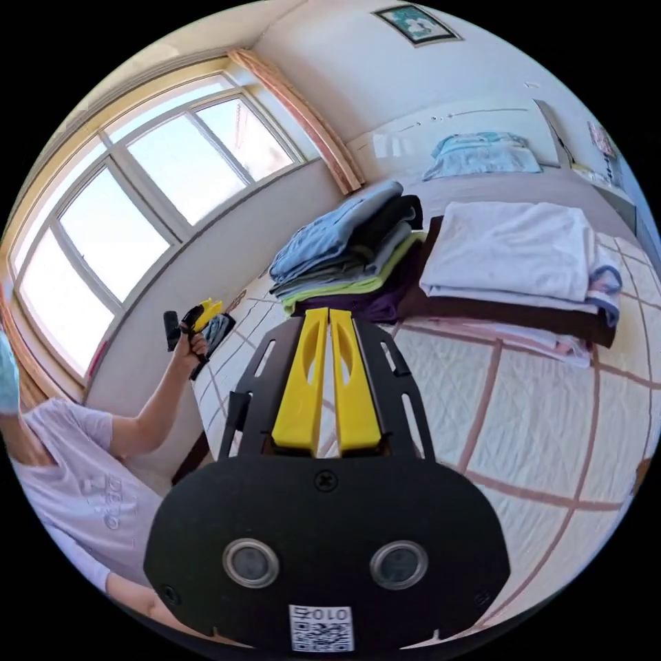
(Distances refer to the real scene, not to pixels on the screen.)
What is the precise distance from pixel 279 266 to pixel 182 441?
5.479 ft

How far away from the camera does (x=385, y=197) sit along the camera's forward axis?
309mm

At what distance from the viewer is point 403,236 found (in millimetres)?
337

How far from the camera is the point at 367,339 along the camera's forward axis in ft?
0.320

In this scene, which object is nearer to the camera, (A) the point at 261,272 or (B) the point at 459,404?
(B) the point at 459,404

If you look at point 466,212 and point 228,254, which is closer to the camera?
point 466,212

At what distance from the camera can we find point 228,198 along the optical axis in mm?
1233

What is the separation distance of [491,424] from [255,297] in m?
1.084

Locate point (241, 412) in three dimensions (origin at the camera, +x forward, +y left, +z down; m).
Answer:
(0.068, 0.036, 0.029)

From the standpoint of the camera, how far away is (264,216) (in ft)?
4.124

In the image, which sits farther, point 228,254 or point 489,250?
point 228,254

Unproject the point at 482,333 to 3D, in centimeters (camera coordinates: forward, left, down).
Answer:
(26.7, -25.1, -0.6)

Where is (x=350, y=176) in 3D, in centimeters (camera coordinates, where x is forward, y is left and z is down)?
(144.0, -17.3, -149.3)

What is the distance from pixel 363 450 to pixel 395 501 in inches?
0.89

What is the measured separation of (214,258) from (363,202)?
1223 millimetres

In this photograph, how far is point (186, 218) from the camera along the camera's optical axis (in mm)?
1067

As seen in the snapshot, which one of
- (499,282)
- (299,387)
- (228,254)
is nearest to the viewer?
(299,387)

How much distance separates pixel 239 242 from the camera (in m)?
1.195

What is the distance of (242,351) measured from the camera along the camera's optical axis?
680 millimetres

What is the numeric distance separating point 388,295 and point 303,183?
1.660 m

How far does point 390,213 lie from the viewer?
0.307m

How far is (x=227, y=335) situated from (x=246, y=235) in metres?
0.801

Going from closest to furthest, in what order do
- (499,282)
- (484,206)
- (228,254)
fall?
(499,282), (484,206), (228,254)
